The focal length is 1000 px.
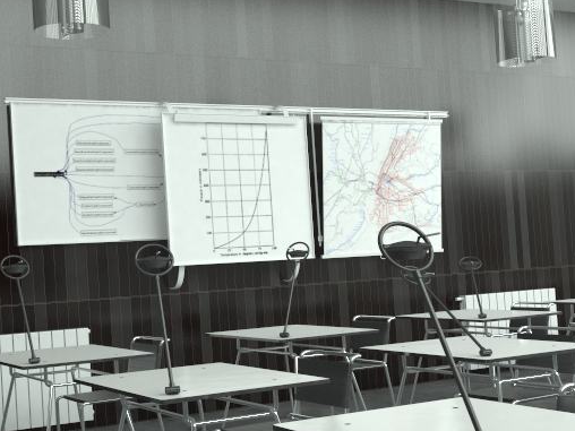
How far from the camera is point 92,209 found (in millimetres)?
6861

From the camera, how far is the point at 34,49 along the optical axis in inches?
267

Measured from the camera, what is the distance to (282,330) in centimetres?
620

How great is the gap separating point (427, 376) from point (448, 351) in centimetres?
620

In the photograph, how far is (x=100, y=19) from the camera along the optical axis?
4.69 metres

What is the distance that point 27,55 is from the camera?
6.76 metres

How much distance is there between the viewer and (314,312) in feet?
25.6

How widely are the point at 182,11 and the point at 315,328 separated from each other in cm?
267

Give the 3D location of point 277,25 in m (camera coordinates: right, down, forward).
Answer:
(-0.08, -1.48, 7.84)

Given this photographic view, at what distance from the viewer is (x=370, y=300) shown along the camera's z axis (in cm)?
809

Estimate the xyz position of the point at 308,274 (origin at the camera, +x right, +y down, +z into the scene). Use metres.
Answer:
(0.16, 0.46, 7.80)

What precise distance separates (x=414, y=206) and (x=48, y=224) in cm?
308

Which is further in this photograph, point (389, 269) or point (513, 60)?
point (389, 269)

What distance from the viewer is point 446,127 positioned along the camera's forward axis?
28.4ft

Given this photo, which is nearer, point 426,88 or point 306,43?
point 306,43

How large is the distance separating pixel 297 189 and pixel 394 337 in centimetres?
158

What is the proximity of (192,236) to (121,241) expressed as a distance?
1.64 feet

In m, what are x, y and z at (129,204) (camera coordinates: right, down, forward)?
(-1.11, -0.08, 7.01)

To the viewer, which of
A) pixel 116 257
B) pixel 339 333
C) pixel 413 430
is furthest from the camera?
pixel 116 257

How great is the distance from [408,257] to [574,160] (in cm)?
747

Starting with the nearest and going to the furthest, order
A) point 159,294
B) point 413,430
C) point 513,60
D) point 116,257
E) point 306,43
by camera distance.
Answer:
point 413,430 < point 159,294 < point 513,60 < point 116,257 < point 306,43

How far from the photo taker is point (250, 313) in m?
7.51
